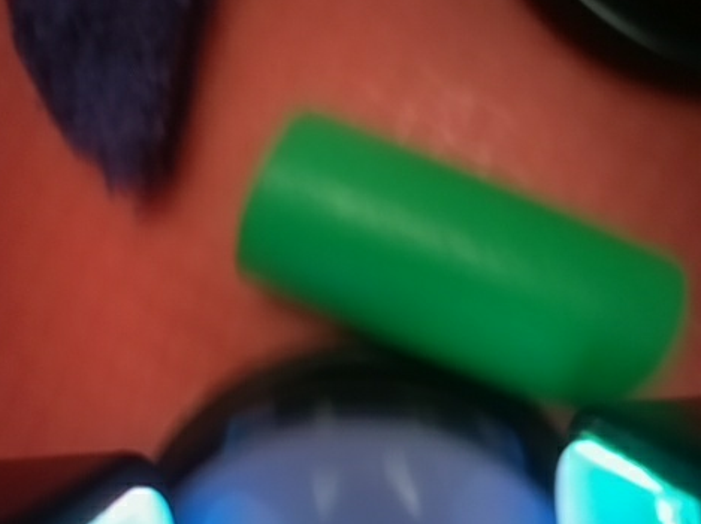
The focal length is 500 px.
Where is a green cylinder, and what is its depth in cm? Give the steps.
Pixel: (459, 281)
Endpoints: (253, 186), (667, 354)
Apparent size = √((667 − 253)² + (354 − 186)²) = 447 px
Actual size ≈ 6.4 cm
Depth = focal length × actual size / apparent size = 500 × 6.4 / 447 = 7.2 cm
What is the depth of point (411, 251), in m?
0.070
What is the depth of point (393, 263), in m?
0.070
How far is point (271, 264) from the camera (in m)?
0.074
